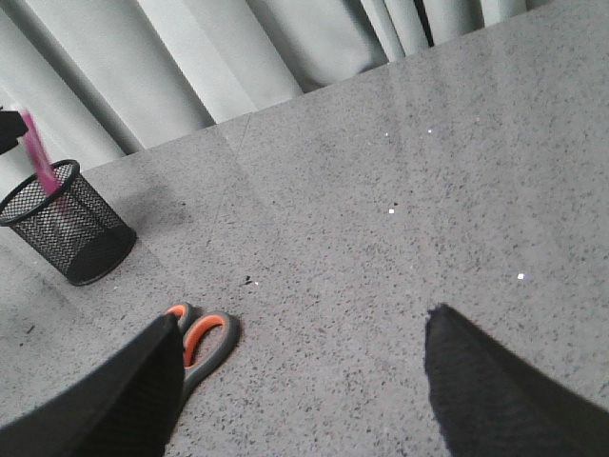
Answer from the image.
Let me know the depth of pixel (129, 380). 8.1 cm.
Let me know the depth of the bin at (67, 229). 44.5 cm.
Let me know the depth of the pen at (43, 167). 45.5 cm.
Let me know the depth of pixel (359, 114). 49.7 cm.
